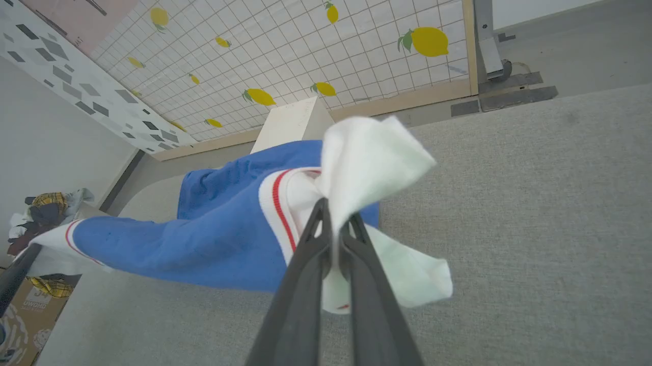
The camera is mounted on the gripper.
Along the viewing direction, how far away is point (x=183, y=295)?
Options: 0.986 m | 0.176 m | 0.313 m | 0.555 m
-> 0.313 m
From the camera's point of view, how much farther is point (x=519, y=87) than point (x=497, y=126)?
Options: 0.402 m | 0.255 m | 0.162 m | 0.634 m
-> 0.402 m
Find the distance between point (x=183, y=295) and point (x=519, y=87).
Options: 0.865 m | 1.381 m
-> 0.865 m
